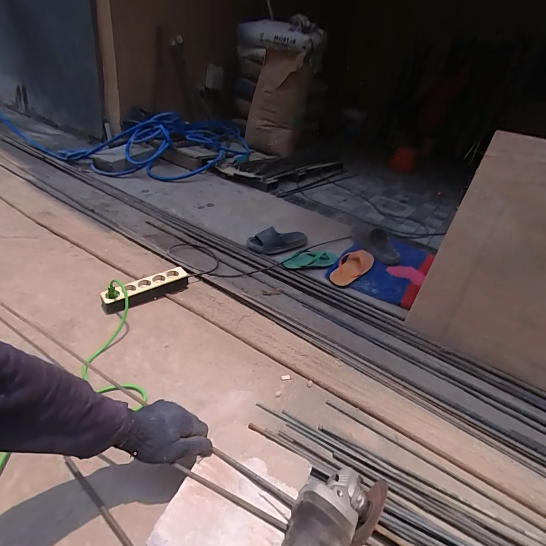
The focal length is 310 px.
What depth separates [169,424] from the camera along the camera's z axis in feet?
1.60

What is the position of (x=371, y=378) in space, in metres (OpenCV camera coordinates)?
(0.257, 0.274, 0.815)

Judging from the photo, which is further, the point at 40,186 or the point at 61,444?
the point at 40,186

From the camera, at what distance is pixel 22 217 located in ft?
4.52

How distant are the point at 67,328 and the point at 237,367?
18.55 inches

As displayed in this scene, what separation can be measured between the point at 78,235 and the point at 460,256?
4.483 ft

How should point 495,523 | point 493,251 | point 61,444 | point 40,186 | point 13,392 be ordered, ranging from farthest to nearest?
1. point 40,186
2. point 493,251
3. point 495,523
4. point 61,444
5. point 13,392

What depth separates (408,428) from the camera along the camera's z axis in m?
0.71

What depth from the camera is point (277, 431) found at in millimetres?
648

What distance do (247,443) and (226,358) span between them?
0.30m

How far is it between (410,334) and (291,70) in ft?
6.98

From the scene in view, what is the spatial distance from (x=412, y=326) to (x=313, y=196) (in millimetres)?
1026

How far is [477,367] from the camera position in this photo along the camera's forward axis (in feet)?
2.96

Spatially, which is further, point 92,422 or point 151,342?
point 151,342

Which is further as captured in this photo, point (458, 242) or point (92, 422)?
point (458, 242)

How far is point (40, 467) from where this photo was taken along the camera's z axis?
0.55 meters

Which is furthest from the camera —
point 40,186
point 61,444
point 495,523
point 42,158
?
point 42,158

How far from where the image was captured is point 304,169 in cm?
219.0

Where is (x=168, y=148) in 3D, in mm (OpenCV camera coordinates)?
(-678, -808, 2033)

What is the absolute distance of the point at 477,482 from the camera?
2.075 ft

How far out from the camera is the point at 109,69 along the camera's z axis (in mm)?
2300

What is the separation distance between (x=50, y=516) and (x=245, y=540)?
0.32m

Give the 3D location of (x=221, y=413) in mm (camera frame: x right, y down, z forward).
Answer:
(-113, 306, 681)
